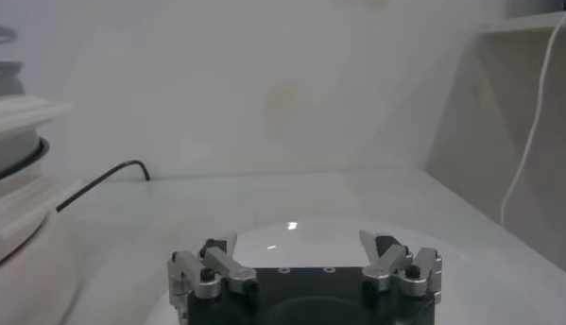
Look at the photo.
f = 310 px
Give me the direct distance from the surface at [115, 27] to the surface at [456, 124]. About 0.614 m, straight-line.
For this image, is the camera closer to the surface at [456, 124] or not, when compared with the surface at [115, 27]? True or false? false
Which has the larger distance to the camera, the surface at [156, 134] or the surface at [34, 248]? The surface at [156, 134] is further away.
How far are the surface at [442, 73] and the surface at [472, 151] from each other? Close to 0.173 m.
